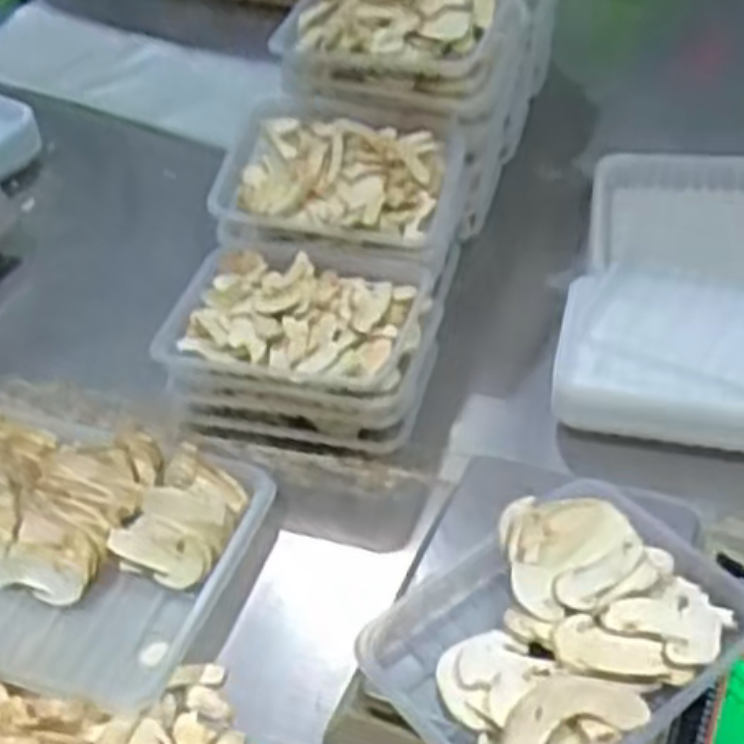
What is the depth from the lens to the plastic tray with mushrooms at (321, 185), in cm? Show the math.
Edges: (223, 159), (465, 193)
True span across the view ≈ 19.5 cm
Span in pixels = sqrt((465 - 223)^2 + (193 - 159)^2) = 244 px
Focal length ≈ 1120 px
Distance = focal length * true span / span in pixels = 1120 * 19.5 / 244 = 89.5 cm
